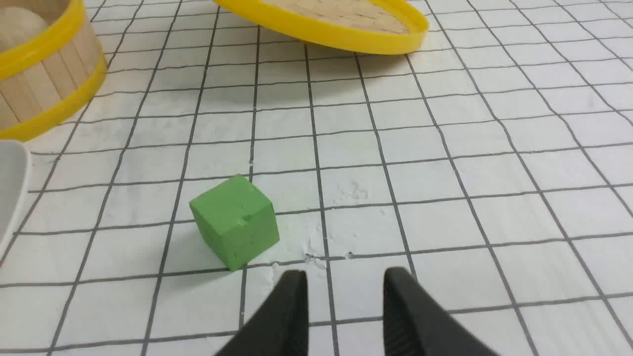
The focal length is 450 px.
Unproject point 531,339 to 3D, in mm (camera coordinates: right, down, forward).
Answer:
(99, 72, 207)

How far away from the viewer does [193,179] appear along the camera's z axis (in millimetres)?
294

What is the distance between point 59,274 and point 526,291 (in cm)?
24.5

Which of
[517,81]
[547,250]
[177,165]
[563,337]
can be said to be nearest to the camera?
[563,337]

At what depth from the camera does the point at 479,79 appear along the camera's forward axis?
0.37 metres

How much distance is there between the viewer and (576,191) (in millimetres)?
272

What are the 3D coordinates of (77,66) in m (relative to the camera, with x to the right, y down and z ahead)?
(-0.184, -0.091, 0.347)

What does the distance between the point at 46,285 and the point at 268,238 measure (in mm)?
121

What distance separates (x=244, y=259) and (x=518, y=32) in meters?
0.35

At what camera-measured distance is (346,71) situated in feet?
1.27

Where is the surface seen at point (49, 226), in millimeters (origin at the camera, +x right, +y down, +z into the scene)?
(-159, 26, 269)

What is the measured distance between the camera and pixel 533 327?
0.21 meters

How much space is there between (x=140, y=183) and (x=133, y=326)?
10.5 centimetres

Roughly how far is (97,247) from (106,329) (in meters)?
0.06

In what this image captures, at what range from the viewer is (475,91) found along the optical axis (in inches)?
14.01

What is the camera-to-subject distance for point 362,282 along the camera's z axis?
0.761 ft

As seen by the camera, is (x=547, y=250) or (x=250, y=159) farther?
(x=250, y=159)

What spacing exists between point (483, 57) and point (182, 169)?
0.27 metres

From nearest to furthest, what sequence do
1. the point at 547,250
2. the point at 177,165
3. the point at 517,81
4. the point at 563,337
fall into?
1. the point at 563,337
2. the point at 547,250
3. the point at 177,165
4. the point at 517,81

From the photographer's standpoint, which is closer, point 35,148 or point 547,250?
point 547,250

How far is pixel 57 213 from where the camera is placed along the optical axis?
27.7cm

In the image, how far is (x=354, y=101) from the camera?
35.2 centimetres

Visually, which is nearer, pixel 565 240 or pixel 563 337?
pixel 563 337
